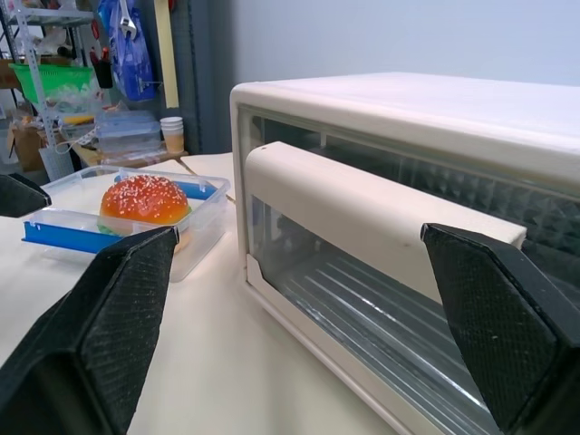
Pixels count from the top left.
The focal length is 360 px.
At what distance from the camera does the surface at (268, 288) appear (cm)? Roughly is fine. 28 cm
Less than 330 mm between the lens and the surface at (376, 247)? Yes
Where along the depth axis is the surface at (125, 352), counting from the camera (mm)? 69 mm
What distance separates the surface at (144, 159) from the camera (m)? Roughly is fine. 1.04 m
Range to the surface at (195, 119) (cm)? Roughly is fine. 99 cm
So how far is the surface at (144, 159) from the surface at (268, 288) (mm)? 883 mm
